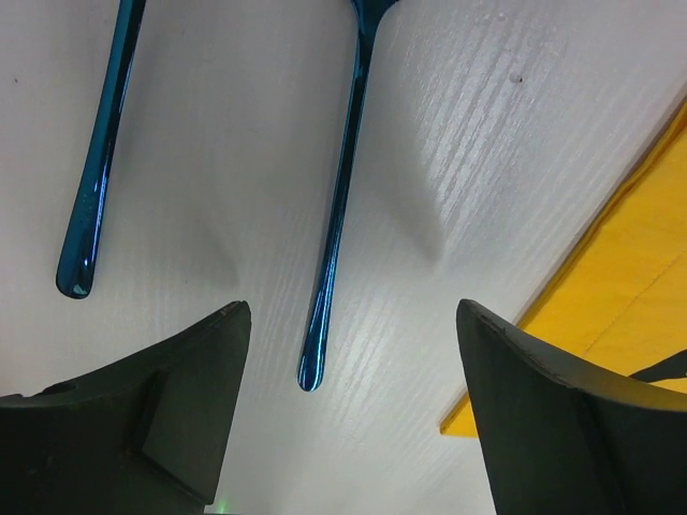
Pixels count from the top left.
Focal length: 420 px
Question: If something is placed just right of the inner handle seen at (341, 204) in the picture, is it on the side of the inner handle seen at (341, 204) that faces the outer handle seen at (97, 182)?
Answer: no

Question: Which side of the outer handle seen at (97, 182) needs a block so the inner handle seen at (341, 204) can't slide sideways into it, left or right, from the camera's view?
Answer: right

